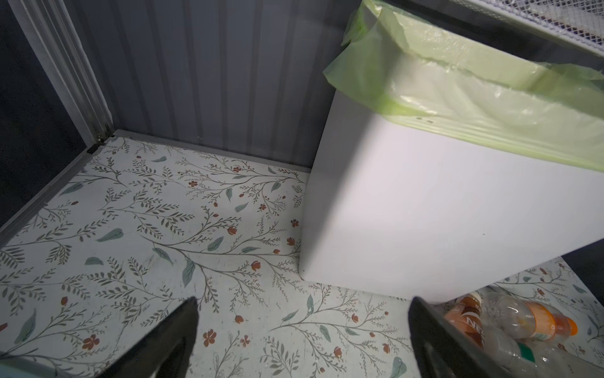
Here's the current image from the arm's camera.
Prompt: Taking depth into account, what's the distance between the point at (77, 112) and the point at (240, 313)?
A) 77.9 cm B) 30.7 cm C) 124.0 cm D) 48.9 cm
Response: D)

Prompt: What is the depth value of the point at (240, 313)?
A) 15.0 cm B) 29.7 cm
Response: B)

Prompt: I need to know: is the point at (428, 219) over 46 cm from the camera?
A) No B) Yes
Response: A)

Prompt: Is the point at (448, 246) farther from the camera than the point at (443, 337)?
A) No B) Yes
Response: B)

Prompt: Who's farther from the camera here, the point at (153, 251) or the point at (77, 112)?
A) the point at (153, 251) B) the point at (77, 112)
Response: B)

Prompt: need distance the point at (428, 219) to the point at (448, 246)
A) 3.5 cm B) 6.1 cm C) 2.1 cm
Response: B)

Prompt: What's the distance to the point at (263, 46) from the camera position?
A) 18.1 cm B) 37.5 cm C) 77.6 cm
Response: B)

Prompt: Give me the direct distance from the point at (443, 337) to the point at (263, 46).
A) 26.5 cm B) 10.0 cm C) 43.1 cm D) 16.2 cm
Response: C)

